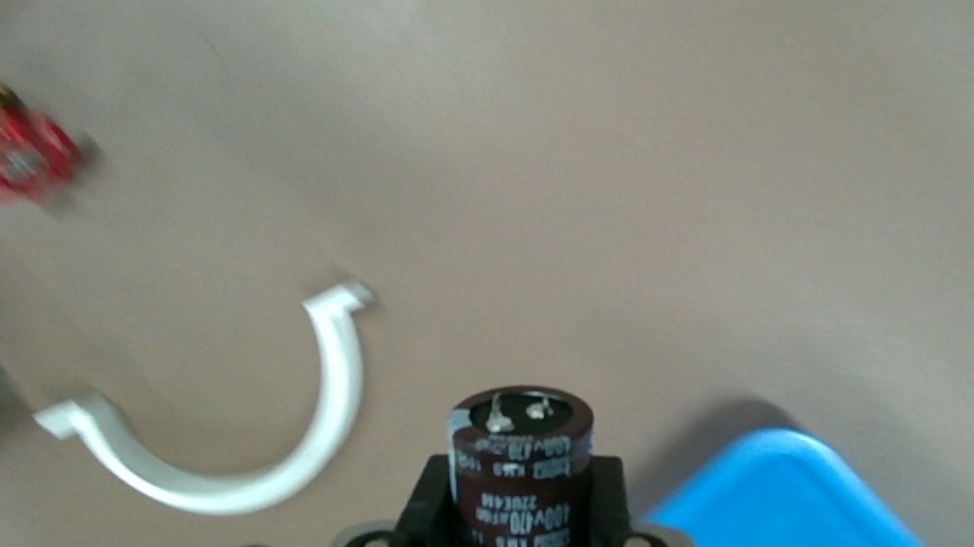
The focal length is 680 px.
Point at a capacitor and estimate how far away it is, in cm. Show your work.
Pixel: (518, 437)
Edges: (459, 516), (588, 516)
Apparent size = 588 − 459 = 129 px
Physical size ≈ 2.5 cm
Depth = focal length × physical size ÷ apparent size = 680 × 2.5 ÷ 129 = 13.2 cm
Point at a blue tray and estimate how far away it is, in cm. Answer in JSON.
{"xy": [779, 491], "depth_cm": 39.4}
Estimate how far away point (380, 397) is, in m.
0.399
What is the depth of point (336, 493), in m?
0.406
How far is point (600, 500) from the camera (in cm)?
13.8
